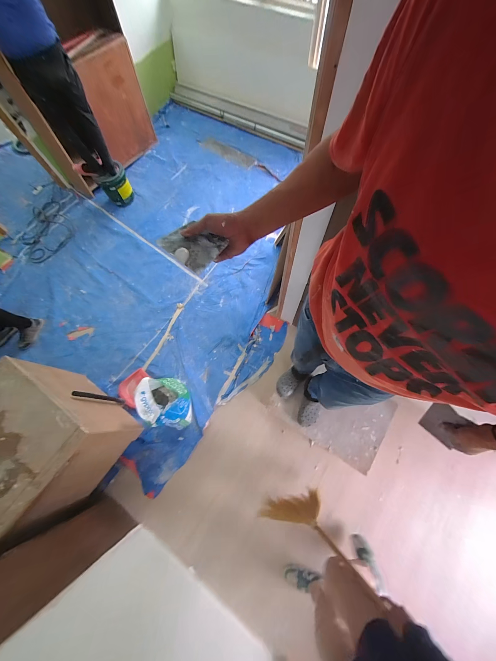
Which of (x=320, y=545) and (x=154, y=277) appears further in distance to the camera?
(x=154, y=277)

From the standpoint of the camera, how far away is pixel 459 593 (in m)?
1.415

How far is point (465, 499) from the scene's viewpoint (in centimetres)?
164.2

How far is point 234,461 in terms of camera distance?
1.886 meters

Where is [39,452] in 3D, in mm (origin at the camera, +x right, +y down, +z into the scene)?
(-953, 556, 1097)

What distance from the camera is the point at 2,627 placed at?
0.788m

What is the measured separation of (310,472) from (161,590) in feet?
3.566

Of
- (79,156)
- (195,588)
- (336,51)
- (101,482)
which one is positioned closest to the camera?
(336,51)

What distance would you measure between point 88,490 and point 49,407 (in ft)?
2.310

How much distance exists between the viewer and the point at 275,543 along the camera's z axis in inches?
63.11

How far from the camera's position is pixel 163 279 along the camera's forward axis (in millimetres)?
2236

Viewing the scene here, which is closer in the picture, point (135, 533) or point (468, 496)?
point (135, 533)

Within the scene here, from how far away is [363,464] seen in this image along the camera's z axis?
4.050 feet

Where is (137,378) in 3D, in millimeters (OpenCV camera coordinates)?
(-872, 375, 1893)

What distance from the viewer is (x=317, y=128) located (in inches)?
31.83

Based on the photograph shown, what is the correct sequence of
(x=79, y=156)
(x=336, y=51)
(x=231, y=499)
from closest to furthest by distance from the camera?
1. (x=336, y=51)
2. (x=231, y=499)
3. (x=79, y=156)

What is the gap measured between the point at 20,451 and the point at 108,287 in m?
1.498

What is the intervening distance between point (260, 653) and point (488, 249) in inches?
81.82

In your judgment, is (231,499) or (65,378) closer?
(65,378)

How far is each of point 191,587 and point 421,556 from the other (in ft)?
4.607

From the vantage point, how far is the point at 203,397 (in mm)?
1923

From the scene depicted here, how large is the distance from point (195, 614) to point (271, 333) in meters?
1.774

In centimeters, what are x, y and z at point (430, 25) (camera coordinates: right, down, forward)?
(11.0, -18.4, 14.5)
